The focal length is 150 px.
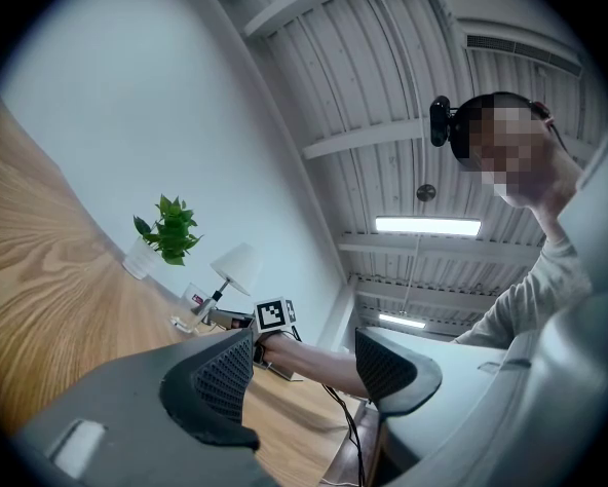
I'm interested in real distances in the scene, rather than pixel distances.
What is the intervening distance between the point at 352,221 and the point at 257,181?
1.796 metres

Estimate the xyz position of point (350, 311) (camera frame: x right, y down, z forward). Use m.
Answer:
(0.995, 1.443, 3.051)

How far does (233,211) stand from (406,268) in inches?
119.96

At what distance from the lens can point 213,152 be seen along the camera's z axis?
105.0 cm

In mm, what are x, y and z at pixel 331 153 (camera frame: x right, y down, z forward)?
(382, -1252, 1979)

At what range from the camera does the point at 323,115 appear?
1.626m

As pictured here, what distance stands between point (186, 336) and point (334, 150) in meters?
2.069

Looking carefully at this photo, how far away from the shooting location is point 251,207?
1.415 metres

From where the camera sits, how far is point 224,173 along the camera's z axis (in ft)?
3.795

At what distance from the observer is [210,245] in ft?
3.695

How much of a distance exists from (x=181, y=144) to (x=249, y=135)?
2.183 feet

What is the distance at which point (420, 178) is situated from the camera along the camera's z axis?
5.415ft

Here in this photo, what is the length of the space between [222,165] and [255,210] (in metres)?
0.503

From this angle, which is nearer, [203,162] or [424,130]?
[203,162]

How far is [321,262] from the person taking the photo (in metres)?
2.573

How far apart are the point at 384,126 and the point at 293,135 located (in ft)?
3.369

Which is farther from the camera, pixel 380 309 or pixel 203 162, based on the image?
pixel 380 309

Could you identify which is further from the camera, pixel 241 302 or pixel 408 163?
pixel 408 163

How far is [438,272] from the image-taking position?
2.422m

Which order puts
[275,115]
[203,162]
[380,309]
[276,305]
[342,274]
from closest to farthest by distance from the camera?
[276,305], [203,162], [275,115], [342,274], [380,309]

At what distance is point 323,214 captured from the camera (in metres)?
2.286

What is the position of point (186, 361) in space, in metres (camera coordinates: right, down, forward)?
(-0.051, 0.052, 0.048)

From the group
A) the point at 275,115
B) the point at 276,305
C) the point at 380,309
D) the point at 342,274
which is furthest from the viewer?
the point at 380,309
